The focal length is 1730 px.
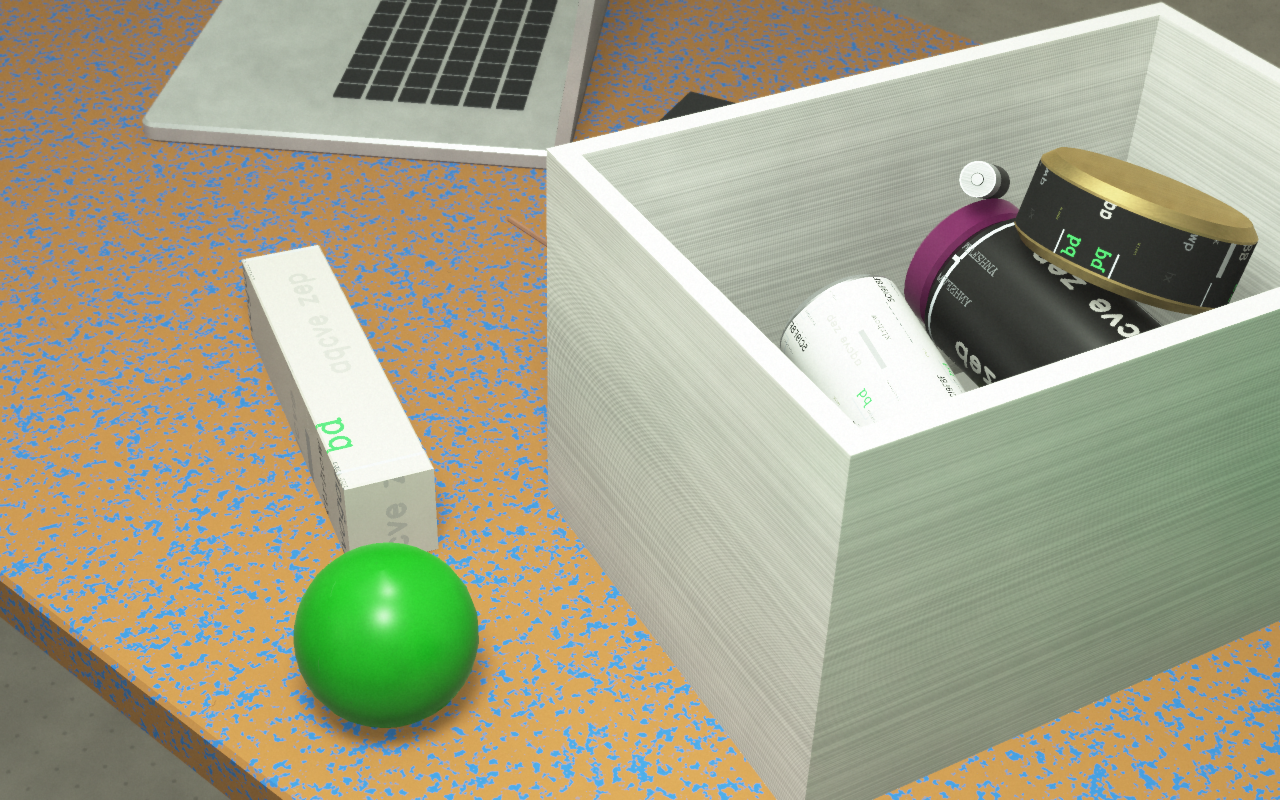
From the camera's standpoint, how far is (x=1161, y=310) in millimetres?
800

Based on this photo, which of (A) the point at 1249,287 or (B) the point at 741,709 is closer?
(B) the point at 741,709

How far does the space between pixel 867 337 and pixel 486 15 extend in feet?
1.684

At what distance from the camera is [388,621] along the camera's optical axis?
59.9 cm

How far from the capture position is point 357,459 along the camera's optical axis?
27.21 inches

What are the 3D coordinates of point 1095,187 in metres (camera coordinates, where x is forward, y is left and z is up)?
(0.621, -0.163, 0.076)

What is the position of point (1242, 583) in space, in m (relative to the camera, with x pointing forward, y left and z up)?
(0.664, -0.231, -0.070)

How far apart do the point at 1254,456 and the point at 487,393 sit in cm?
34.4

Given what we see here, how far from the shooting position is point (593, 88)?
1.045 metres

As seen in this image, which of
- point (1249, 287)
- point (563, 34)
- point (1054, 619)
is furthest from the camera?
point (563, 34)

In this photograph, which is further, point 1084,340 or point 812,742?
point 1084,340

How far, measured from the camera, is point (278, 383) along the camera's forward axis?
2.562 feet

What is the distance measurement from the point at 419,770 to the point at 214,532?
0.158 metres

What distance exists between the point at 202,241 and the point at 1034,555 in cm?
49.6

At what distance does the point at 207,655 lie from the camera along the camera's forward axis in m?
0.665

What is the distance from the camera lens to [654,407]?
618 mm

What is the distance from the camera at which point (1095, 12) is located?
2.569 metres
